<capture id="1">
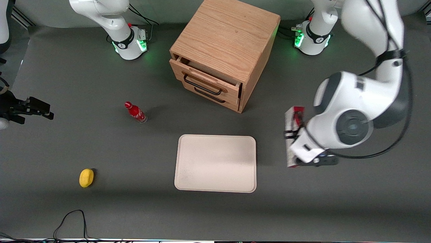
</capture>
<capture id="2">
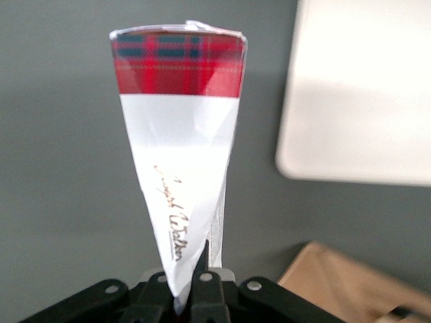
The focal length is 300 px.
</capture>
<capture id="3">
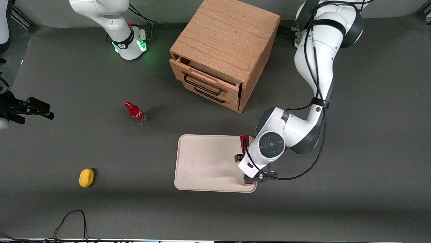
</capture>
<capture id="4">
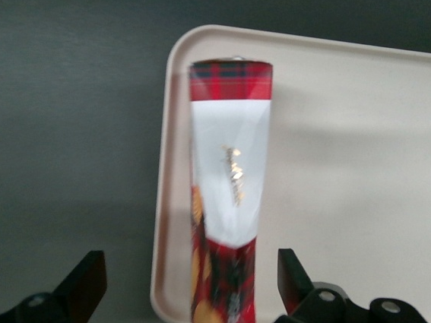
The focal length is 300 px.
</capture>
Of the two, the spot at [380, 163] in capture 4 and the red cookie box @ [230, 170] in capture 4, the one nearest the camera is the red cookie box @ [230, 170] in capture 4.
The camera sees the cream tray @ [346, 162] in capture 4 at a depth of 262 mm.
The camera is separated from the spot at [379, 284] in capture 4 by 294 mm.
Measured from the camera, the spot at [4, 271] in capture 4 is 269 mm away.
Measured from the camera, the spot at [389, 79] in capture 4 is 249 mm away.
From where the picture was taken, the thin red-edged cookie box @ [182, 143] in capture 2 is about 112 mm away.
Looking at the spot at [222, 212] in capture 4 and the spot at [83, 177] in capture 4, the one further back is the spot at [83, 177] in capture 4.
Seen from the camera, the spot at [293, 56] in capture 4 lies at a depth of 239 mm.
